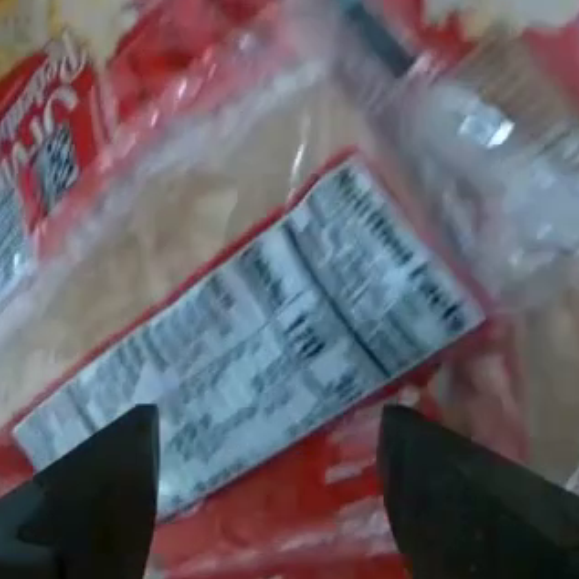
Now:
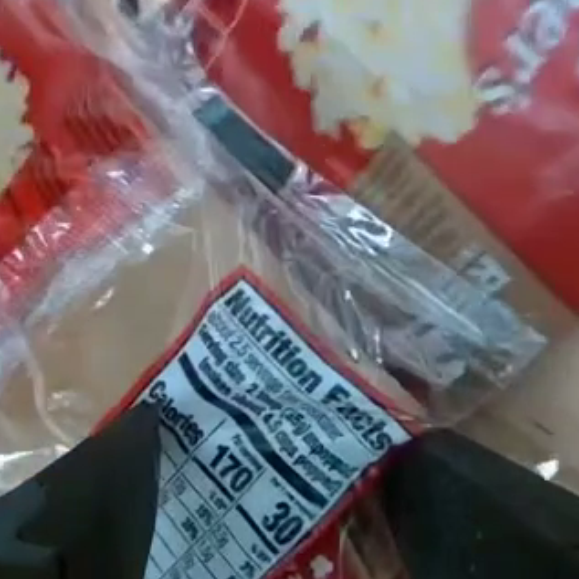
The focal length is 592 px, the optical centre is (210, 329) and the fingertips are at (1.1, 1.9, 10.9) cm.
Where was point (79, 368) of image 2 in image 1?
[185, 222]
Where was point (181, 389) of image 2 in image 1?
[278, 250]
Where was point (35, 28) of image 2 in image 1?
out of view
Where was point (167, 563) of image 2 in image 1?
[232, 408]
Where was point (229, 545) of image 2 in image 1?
[292, 401]
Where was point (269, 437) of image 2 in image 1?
[350, 308]
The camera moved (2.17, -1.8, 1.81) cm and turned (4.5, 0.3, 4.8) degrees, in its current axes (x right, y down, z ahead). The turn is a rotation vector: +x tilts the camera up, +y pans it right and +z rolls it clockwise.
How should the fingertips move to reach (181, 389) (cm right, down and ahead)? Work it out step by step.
Same point in image 1: (278, 250)
Lens distortion: small
Without the rotation = (278, 250) rotated by (-4.5, -0.3, -4.8) degrees = (269, 292)
Shift in y = 292 − 389 = -97 px
Pixels from centre = 292 − 329 = -37 px
Depth = (focal length × move down − pixels from centre × move ahead) ÷ shift = (592 × (-1.8) − (-37) × 1.81) ÷ (-97) = (-1065.6 − (-66.97)) ÷ (-97) = -998.63 ÷ (-97) = 10.3 cm
Right of the camera = (x − centre x) × depth ÷ focal length = (181 − 210) × 10.3 ÷ 592 = -0.5 cm
Down from the camera = (y − centre y) × depth ÷ focal length = (389 − 329) × 10.3 ÷ 592 = 1.0 cm
Offset = (right, down, depth) − fingertips = (-0.5, 1.0, 10.3) − (1.1, 1.9, 10.9) = (-1.6, -0.9, -0.6) cm
Between the fingers? yes
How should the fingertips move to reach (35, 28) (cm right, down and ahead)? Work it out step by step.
Same point in image 1: out of view, so can't triangulate
Depth ≈ 13.9 cm
Right of the camera = (x − centre x) × depth ÷ focal length = (35 − 210) × 13.9 ÷ 592 = -4.1 cm
Down from the camera = (y − centre y) × depth ÷ focal length = (28 − 329) × 13.9 ÷ 592 = -7.1 cm
Offset = (right, down, depth) − fingertips = (-4.1, -7.1, 13.9) − (1.1, 1.9, 10.9) = (-5.2, -9.0, 3.0) cm
Between the fingers? no
